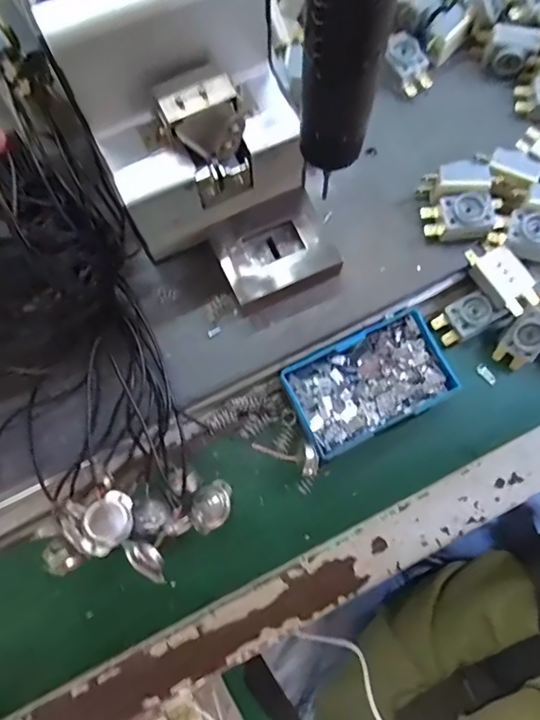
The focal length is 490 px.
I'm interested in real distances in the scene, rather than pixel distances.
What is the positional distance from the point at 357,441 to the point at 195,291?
162mm

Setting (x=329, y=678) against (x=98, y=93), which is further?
(x=329, y=678)

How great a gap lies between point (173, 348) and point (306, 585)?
0.627 feet

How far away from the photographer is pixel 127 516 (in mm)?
297

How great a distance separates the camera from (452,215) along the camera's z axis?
0.359m

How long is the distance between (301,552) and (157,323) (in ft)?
0.637

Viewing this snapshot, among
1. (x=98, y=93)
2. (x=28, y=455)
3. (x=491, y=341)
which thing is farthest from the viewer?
(x=491, y=341)

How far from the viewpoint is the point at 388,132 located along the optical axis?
397 mm

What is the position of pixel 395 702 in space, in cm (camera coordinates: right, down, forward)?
(8.4, 22.7, 32.8)

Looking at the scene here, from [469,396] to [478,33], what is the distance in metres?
0.298

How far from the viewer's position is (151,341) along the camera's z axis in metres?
0.354

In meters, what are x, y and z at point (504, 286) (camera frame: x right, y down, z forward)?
(0.170, -0.053, 0.358)

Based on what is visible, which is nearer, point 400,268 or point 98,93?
point 98,93

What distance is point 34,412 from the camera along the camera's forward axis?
0.343 meters

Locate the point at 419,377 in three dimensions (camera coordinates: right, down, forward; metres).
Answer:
(0.111, 0.013, 0.367)

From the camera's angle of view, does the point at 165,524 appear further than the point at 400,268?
No

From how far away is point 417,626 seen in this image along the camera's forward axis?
0.344m

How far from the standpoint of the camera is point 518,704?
268 mm

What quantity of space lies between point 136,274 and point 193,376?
0.091m

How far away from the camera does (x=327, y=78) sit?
21.4 cm

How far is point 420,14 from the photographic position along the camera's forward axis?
40.3 cm

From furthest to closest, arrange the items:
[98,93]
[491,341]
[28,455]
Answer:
[491,341]
[28,455]
[98,93]

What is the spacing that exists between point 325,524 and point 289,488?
0.118 ft
